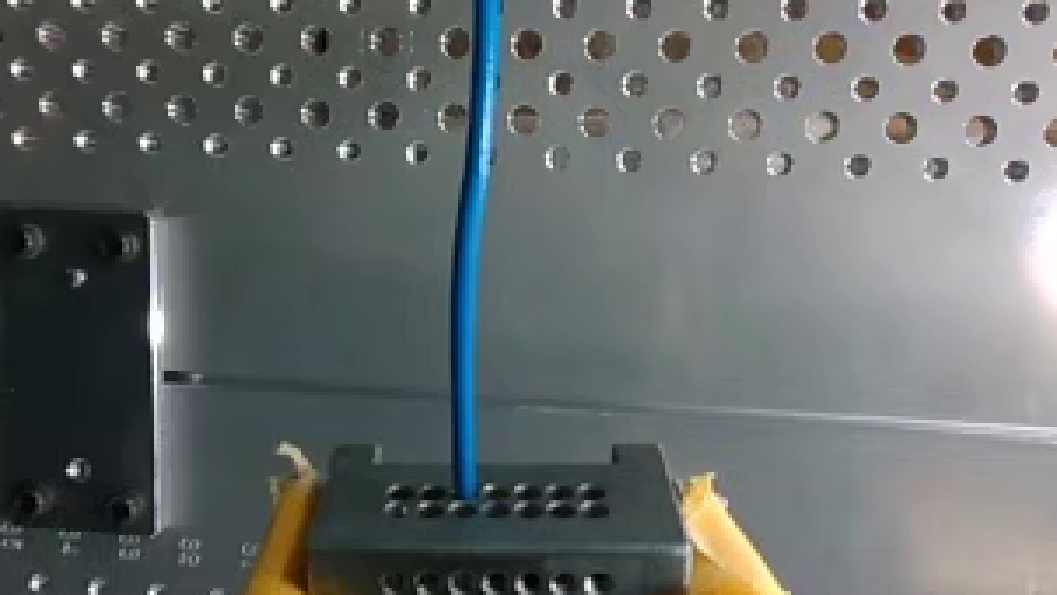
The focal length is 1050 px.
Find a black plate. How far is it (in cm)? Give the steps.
Pixel: (85, 362)
Edges: (70, 211), (70, 526)
Span in pixels = 526 - 211 = 315 px
Physical span ≈ 9.8 cm
Depth = focal length * physical span / span in pixels = 1050 * 9.8 / 315 = 32.7 cm
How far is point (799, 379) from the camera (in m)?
0.295
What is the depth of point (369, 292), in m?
0.309
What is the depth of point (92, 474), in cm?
32.8
